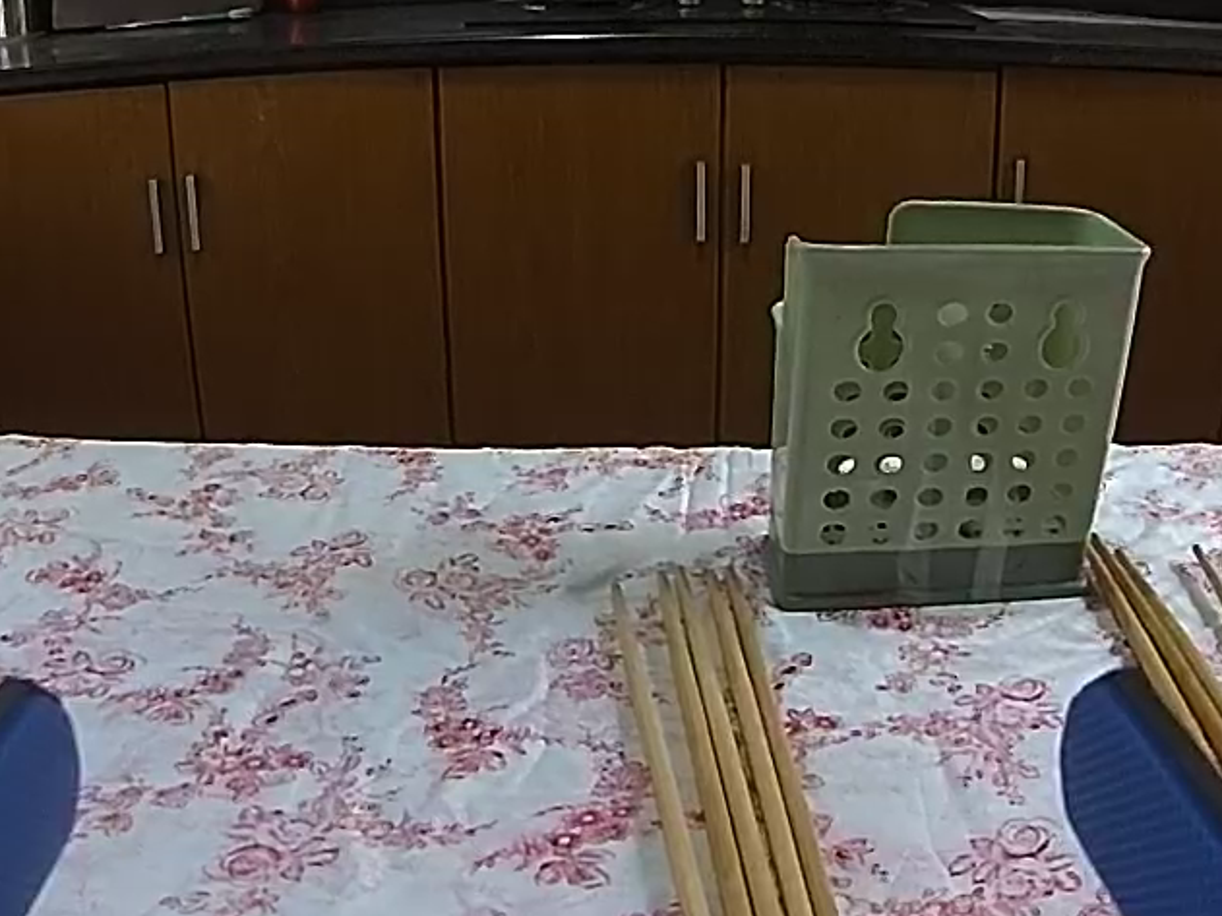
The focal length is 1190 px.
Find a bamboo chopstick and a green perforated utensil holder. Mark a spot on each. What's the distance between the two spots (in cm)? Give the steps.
Bamboo chopstick: pixel (620, 622), depth ≈ 41.4 cm
Green perforated utensil holder: pixel (953, 351), depth ≈ 39.4 cm
Gap in the image plane ≈ 14.9 cm
Depth gap = 41.4 - 39.4 = 2.0 cm
Distance = sqrt(gap in the image plane^2 + depth gap^2) = sqrt(14.9^2 + 2.0^2) = 15.0 cm
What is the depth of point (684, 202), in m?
1.531
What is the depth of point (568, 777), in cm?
33.9
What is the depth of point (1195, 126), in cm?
145.6
